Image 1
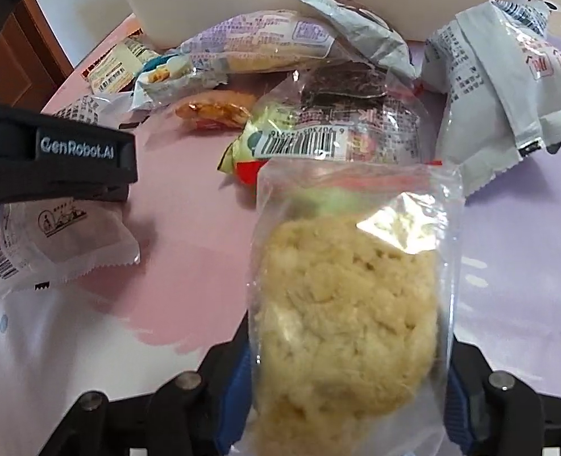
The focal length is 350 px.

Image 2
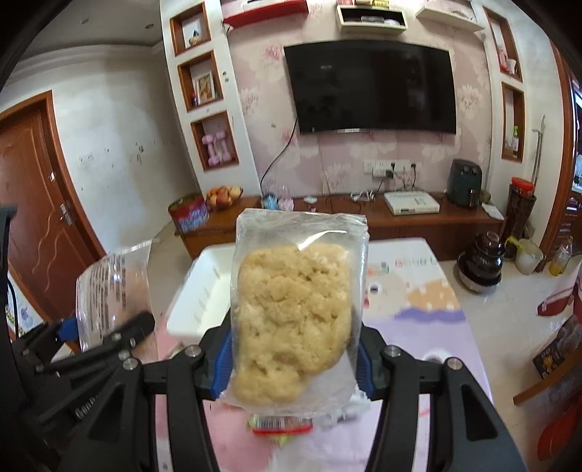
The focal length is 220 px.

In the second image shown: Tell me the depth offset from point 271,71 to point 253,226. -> -95.5 cm
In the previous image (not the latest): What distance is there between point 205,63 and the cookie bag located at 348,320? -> 15.7 cm
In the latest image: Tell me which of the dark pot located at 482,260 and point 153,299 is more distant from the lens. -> point 153,299
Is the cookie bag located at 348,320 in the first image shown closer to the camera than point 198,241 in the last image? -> yep
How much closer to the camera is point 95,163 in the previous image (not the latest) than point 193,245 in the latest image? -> 120.7 cm
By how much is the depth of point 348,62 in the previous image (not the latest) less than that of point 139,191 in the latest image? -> 181.9 cm
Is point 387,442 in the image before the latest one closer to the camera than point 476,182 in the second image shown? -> yep
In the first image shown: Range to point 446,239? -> 9.2 cm
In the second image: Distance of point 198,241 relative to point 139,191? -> 141.6 cm
